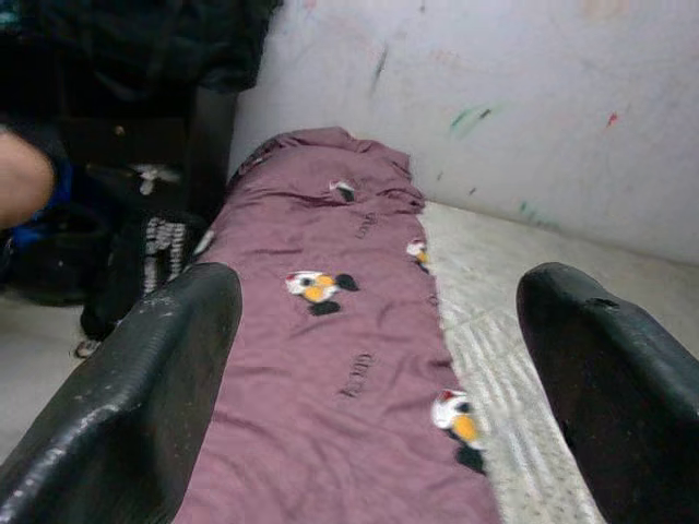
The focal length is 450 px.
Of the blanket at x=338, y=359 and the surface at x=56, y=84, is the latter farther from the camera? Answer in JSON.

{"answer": true}

